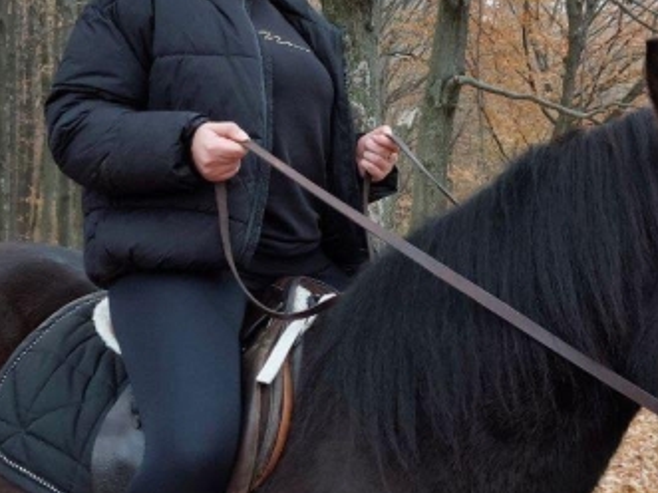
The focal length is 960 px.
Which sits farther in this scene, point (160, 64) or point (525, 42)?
point (525, 42)

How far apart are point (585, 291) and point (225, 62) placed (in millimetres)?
1076

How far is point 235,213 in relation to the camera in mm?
2392

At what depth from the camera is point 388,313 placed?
88.1 inches

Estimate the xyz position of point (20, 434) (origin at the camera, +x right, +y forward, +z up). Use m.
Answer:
(-0.87, 2.75, -0.54)

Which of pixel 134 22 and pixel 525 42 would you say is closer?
pixel 134 22

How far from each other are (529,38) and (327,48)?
55.5ft

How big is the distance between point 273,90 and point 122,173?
53 centimetres

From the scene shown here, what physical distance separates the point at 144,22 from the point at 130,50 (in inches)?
3.1

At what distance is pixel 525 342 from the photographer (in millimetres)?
2059

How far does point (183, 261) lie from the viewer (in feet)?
7.74

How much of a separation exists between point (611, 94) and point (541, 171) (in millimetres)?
17526

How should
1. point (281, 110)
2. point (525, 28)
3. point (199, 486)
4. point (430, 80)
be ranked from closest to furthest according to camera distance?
point (199, 486) < point (281, 110) < point (430, 80) < point (525, 28)

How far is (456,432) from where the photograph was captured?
6.88ft

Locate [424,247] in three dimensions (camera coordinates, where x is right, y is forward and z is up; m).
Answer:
(0.23, 2.26, 0.00)

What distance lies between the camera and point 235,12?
2.51 metres

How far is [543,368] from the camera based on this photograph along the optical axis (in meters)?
2.04

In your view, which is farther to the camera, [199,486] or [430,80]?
[430,80]

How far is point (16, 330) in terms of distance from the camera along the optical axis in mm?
3252

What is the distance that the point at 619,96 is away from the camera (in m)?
18.4

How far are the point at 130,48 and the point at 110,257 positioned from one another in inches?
21.4

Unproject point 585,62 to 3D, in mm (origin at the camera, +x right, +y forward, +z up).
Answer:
(5185, 19149, 3701)

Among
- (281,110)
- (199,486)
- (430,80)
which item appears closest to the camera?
(199,486)
